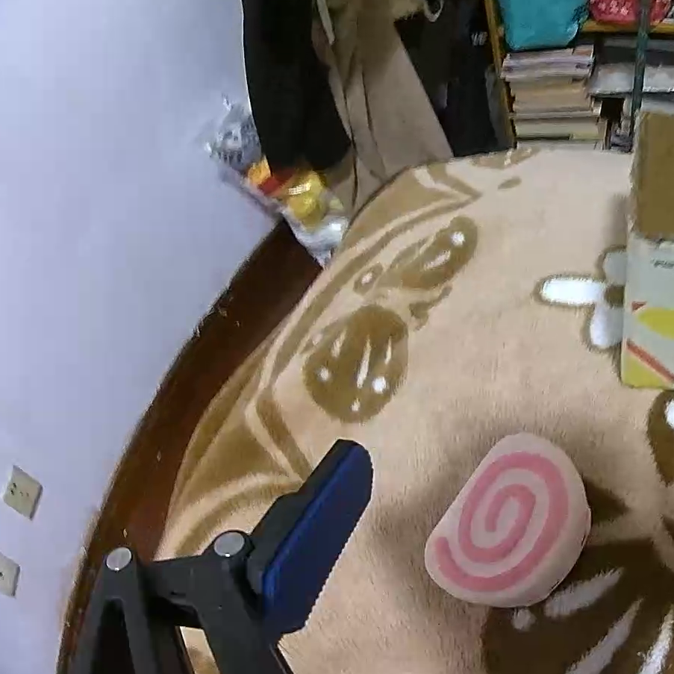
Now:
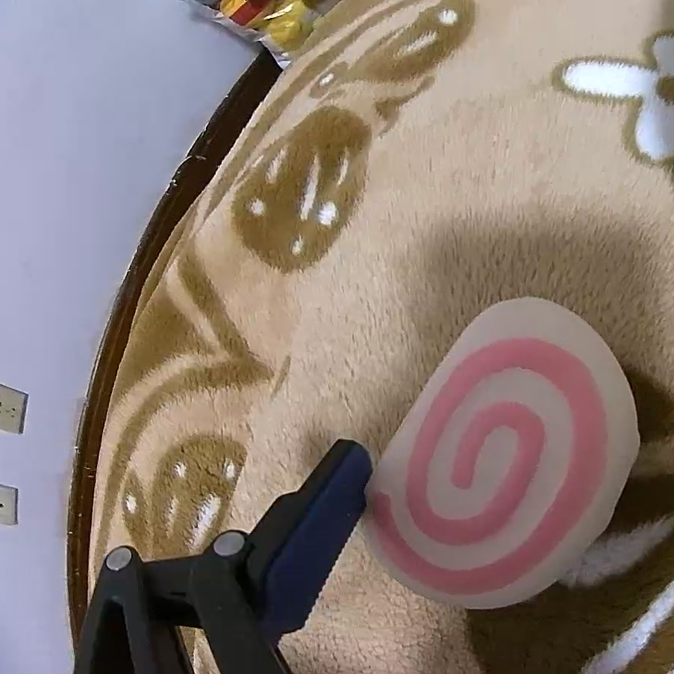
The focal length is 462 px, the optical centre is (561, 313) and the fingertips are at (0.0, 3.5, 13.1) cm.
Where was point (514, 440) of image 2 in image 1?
[517, 504]
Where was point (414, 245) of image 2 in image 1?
[445, 409]
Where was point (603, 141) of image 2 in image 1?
[567, 338]
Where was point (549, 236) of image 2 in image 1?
[533, 402]
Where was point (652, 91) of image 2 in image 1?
[601, 298]
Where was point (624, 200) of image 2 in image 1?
[580, 377]
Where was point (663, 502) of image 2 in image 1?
[610, 560]
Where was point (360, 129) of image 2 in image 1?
[399, 324]
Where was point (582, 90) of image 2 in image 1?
[554, 301]
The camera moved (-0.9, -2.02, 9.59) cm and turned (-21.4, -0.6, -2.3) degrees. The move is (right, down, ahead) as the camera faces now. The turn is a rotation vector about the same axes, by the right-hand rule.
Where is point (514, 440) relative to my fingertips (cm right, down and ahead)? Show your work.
Match in image 1: (517, 504)
Lens distortion: too large to triangulate
Depth by eye ≈ 10.4 cm
Right of the camera = (x − centre x) × depth ÷ focal length = (514 − 561) × 10.4 ÷ 462 = -1.1 cm
Down from the camera = (y − centre y) × depth ÷ focal length = (440 − 313) × 10.4 ÷ 462 = 2.9 cm
From the fingertips = (right, down, depth) − fingertips = (-1.1, 2.9, 10.4) − (0.0, 3.5, 13.1) = (-1.1, -0.6, -2.7) cm
Between the fingers? maybe
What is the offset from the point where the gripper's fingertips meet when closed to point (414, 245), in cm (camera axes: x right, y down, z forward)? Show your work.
Match in image 1: (445, 409)
Lens distortion: small
Without the rotation = (445, 409) rotated by (21.4, 0.6, 2.3) degrees = (451, 230)
Disparity in x = 451 − 414 = 37 px
Pixels from centre = 451 − 561 = -110 px
Depth = (focal length × move right − pixels from centre × move ahead) ÷ disparity = (462 × (-0.9) − (-110) × 9.59) ÷ 37 = (-415.8 − (-1054.9)) ÷ 37 = 639.1 ÷ 37 = 17.3 cm
Right of the camera ≈ -5.8 cm
Down from the camera ≈ -2.7 cm
From the fingertips = (right, down, depth) − fingertips = (-5.8, -2.7, 17.3) − (0.0, 3.5, 13.1) = (-5.8, -6.2, 4.2) cm
Between the fingers? no
